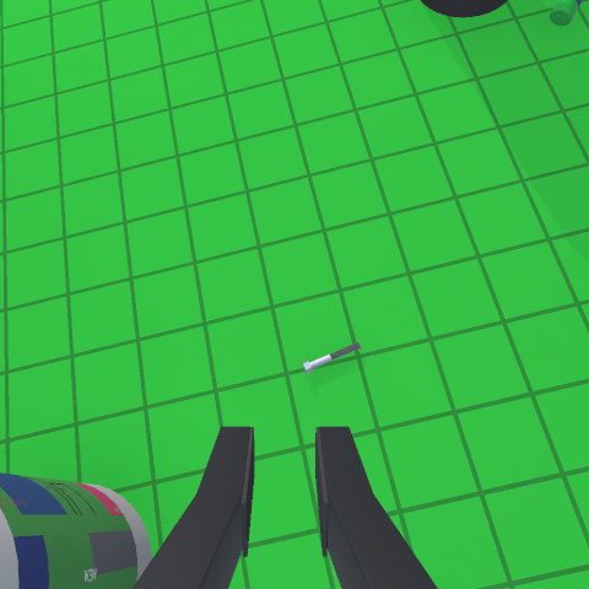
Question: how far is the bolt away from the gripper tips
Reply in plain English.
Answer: Looks like 8.5 cm.

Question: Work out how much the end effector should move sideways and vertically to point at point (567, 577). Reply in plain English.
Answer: Move 9.6 cm to the right and 6.7 cm down to align with point (567, 577).

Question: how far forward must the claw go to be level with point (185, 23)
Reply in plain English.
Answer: 21.0 cm more.

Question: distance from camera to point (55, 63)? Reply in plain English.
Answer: About 30.9 cm from the camera.

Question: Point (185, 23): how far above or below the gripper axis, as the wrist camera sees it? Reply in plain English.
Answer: Moving 13.6 cm up aligns it.

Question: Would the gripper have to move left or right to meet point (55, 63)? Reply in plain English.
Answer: I'm going with left.

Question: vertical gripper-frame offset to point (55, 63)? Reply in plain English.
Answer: Looks like 11.5 cm up.

